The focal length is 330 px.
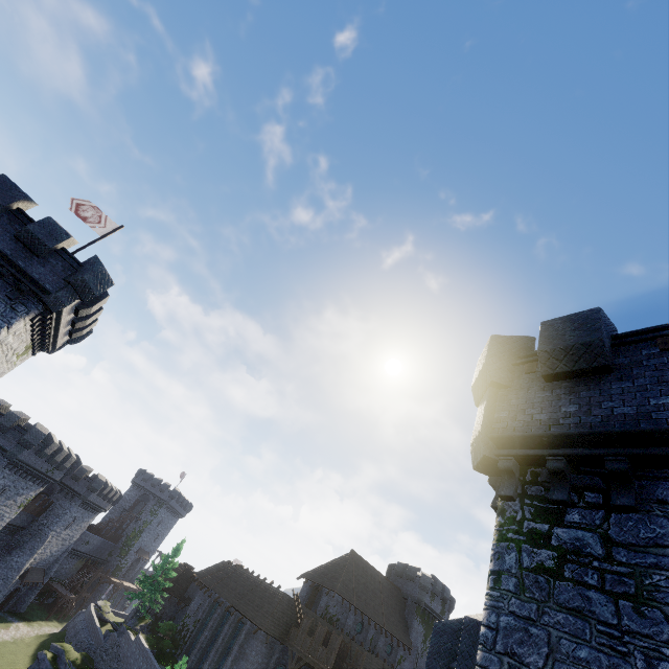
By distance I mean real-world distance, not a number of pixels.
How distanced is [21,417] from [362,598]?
42636mm

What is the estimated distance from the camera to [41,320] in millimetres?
17875

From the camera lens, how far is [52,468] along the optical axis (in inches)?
1481

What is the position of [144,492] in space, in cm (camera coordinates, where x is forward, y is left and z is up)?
(7331, 4158, -3471)

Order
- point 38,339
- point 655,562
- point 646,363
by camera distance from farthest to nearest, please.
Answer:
point 38,339 → point 646,363 → point 655,562

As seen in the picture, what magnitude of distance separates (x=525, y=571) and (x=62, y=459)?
48.3 m

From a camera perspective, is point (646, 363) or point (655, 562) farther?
point (646, 363)

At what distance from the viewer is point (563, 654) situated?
5.02 metres

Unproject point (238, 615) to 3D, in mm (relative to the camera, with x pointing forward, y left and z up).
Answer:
(32875, 9400, -27584)

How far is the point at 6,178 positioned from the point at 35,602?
219 ft

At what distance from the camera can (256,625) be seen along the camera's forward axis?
30.0 meters

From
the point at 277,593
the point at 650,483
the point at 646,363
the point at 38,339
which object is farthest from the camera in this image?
the point at 277,593

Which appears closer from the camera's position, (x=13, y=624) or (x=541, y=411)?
(x=541, y=411)

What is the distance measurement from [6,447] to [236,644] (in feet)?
92.7

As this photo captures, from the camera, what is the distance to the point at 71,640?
1602 inches

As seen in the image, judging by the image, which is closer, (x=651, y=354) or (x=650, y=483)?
(x=650, y=483)

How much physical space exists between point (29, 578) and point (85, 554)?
1520 cm

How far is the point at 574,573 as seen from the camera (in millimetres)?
5621

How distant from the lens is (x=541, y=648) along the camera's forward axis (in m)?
5.21

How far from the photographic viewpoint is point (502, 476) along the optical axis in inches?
297

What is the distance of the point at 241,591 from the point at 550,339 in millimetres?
41824

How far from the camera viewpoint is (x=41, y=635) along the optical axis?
42.3 metres

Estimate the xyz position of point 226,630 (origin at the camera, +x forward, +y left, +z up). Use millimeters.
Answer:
(32156, 10401, -28488)
